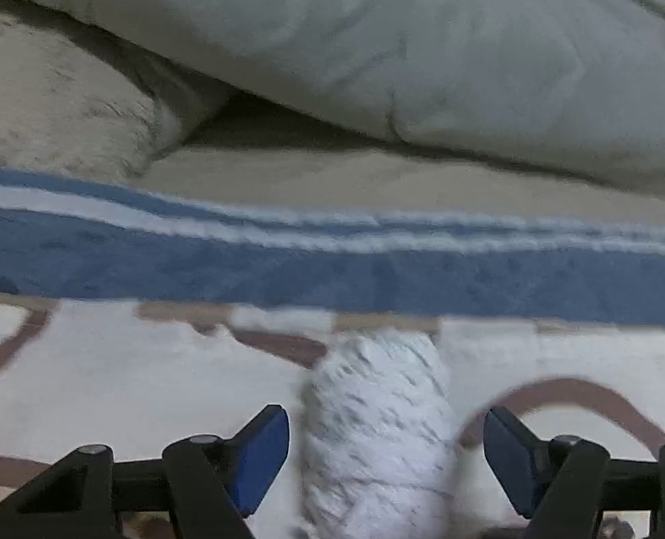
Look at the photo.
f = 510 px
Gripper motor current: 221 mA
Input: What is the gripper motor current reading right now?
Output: 221 mA
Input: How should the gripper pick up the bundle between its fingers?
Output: Close the fingers gently on both its sides, then lift it straight up, as it looks soft.
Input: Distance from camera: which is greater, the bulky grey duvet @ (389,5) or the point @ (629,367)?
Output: The bulky grey duvet
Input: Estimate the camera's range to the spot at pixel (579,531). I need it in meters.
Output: 0.062 m
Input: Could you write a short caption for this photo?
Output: A robot gripper hovers over a rolled-up fabric bundle on a patterned blanket.
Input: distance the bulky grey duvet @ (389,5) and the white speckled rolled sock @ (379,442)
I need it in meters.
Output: 0.254 m
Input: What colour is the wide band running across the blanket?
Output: Blue with white stripes
